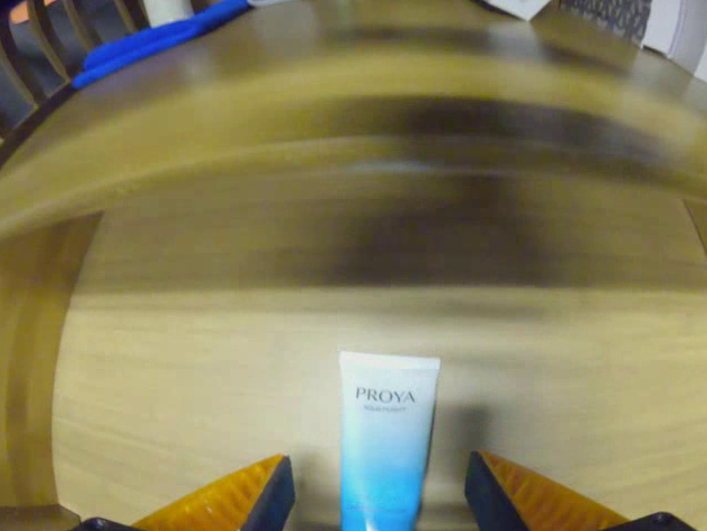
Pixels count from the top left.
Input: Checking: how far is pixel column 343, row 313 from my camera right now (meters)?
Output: The depth is 0.180 meters.
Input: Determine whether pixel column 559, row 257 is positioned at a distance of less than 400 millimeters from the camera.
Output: Yes
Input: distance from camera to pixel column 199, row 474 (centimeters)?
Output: Maybe 14.8 centimeters.
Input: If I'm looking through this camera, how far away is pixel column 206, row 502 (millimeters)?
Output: Pixel column 206, row 502 sits about 88 millimeters away.
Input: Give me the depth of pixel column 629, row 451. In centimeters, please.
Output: Looks like 11.9 centimeters.
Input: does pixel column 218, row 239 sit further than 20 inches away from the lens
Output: No
